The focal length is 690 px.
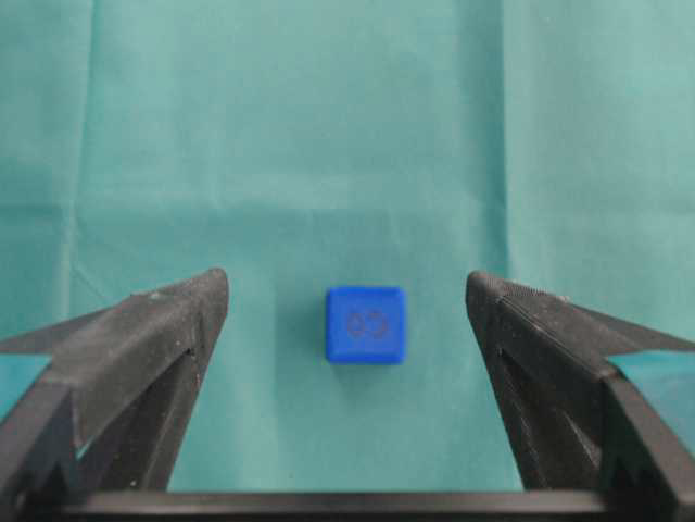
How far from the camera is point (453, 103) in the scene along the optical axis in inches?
15.45

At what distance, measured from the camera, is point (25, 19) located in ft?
1.31

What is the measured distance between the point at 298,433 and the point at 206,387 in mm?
55

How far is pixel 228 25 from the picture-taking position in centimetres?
39.9

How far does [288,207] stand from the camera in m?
0.39

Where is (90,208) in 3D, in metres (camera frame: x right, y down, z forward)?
(-0.137, -0.027, 0.385)

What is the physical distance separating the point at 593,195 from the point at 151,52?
263 mm

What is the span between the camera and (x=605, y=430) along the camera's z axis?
0.10 metres

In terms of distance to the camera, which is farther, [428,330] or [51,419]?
[428,330]

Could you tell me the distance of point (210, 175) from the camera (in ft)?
1.27

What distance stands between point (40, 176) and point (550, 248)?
0.942ft

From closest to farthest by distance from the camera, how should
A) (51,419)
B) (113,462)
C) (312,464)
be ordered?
(51,419) < (113,462) < (312,464)

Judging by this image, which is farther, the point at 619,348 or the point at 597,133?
the point at 597,133

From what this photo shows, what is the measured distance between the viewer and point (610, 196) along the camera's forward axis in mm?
384

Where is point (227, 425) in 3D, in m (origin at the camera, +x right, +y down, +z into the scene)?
(-0.058, 0.090, 0.369)

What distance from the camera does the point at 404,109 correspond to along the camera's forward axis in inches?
15.45

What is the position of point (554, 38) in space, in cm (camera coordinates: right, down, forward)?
(12.6, -12.5, 39.6)

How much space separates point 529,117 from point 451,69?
2.06 inches

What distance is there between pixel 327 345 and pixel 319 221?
0.257 feet

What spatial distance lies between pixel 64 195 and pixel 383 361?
20.1cm

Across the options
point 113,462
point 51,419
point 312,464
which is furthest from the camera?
point 312,464

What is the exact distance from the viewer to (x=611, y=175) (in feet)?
1.27

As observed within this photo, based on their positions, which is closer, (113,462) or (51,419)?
(51,419)
